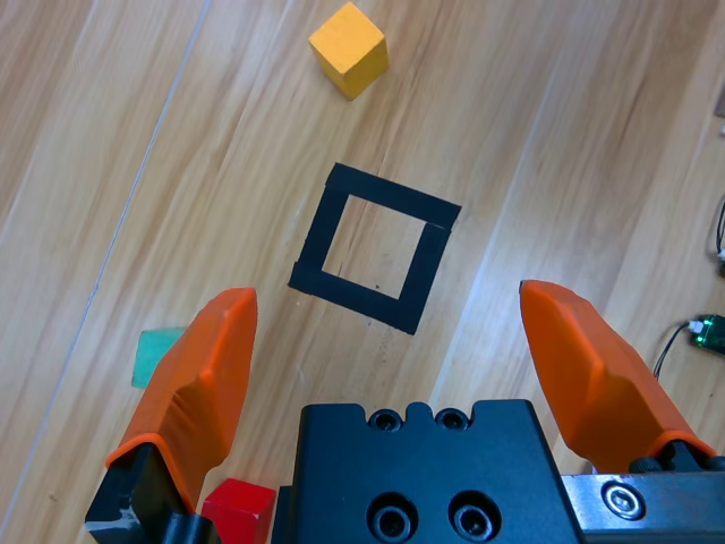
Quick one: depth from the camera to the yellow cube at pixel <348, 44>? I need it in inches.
12.2
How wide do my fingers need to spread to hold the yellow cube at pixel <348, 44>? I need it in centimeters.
4.7
